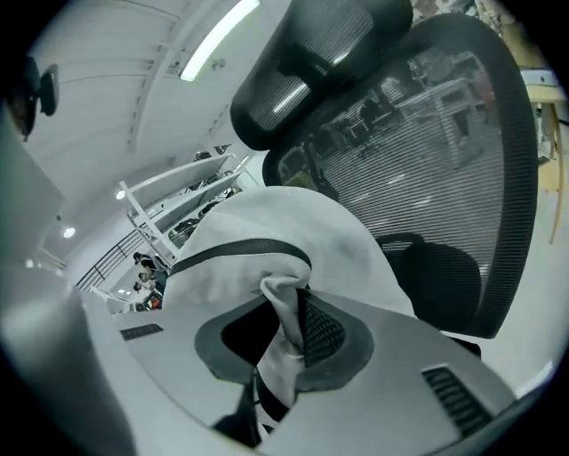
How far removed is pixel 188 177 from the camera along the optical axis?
1.803 meters

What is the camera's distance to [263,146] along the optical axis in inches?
11.21

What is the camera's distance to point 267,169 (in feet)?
1.194

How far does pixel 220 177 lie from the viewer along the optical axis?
7.236 feet

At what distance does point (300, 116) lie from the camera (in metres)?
0.211

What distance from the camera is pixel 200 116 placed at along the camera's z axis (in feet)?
6.663

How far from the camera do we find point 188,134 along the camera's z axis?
2.219m

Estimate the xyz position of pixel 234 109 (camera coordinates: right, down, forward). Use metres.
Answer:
(-0.109, -0.249, 0.225)

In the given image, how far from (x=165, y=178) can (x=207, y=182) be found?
0.706 m

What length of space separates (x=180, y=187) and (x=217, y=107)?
76.41 inches

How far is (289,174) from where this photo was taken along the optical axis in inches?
12.81

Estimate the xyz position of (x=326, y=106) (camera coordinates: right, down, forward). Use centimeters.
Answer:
(7.2, -20.3, 18.1)

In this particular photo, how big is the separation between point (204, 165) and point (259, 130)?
2.245m

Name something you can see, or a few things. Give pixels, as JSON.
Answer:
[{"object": "backrest", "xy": [444, 159]}]
